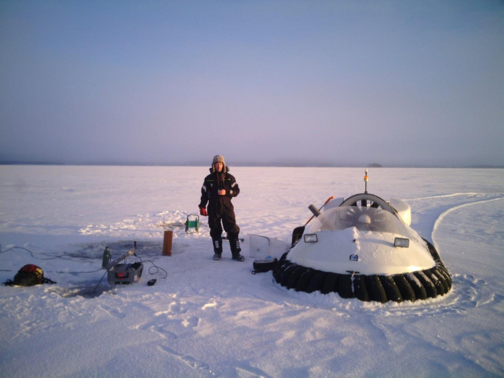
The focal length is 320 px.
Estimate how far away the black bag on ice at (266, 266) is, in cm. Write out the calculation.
Edge pixels: (252, 265), (277, 263)
Physical size ≈ 37.0 cm
Size in pixels = √((277 - 252)² + (265 - 263)²) = 25 px
Distance from the camera = focal length · physical size / size in pixels = 320 · 37.0 / 25 = 473.6 cm
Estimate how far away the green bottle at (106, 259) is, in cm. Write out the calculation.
Edge pixels: (107, 246), (105, 268)
Physical size ≈ 28.5 cm
Size in pixels = √((107 - 105)² + (268 - 246)²) = 22 px
Distance from the camera = focal length · physical size / size in pixels = 320 · 28.5 / 22 = 414.5 cm
